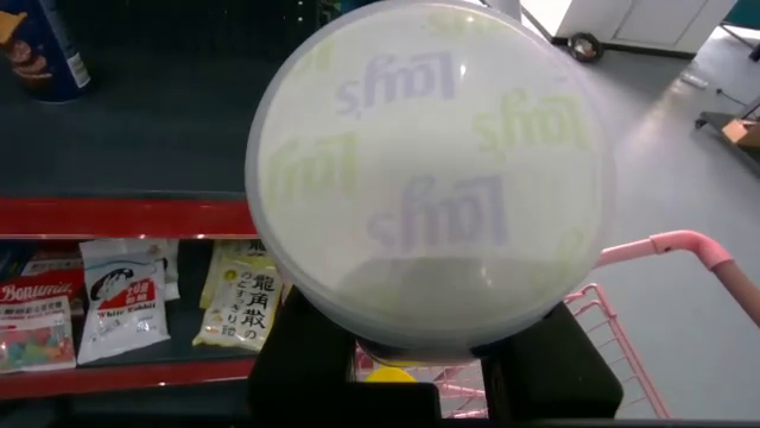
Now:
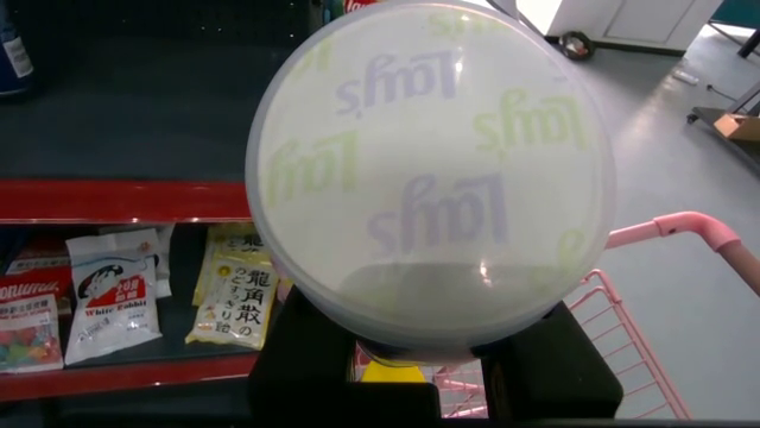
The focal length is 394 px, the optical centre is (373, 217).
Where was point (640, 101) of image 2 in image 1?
[647, 105]
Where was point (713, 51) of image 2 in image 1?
[724, 54]
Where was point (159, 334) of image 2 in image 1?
[167, 336]
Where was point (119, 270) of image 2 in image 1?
[129, 273]
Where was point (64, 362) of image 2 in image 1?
[77, 361]
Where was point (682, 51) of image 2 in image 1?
[692, 54]
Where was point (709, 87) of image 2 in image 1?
[719, 91]
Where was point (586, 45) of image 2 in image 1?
[594, 47]
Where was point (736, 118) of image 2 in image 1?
[745, 124]
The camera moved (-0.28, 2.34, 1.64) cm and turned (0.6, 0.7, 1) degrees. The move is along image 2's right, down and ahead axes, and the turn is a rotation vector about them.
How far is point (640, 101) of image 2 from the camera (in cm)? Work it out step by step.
In image 1: (647, 105)
Lens distortion: small
Without the rotation = (647, 105) rotated by (-0.6, -0.7, -1) degrees = (637, 106)
Disparity in y = 106 - 101 = 5 px, too small to triangulate
Depth ~ 271.9 cm
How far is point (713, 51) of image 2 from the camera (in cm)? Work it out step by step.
In image 1: (724, 54)
Lens distortion: small
Without the rotation = (724, 54) rotated by (-0.6, -0.7, -1) degrees = (711, 55)
Disparity in y = 55 - 51 = 4 px, too small to triangulate
Depth ~ 369.3 cm
